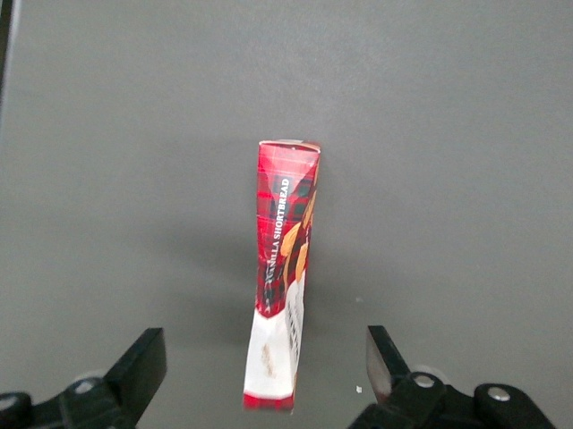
**Question:** Who is nearer to the camera, the spot at (50,36) or the box?
**Answer:** The box is nearer.

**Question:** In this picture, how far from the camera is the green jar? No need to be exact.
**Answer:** No green jar in view, so I can't say.

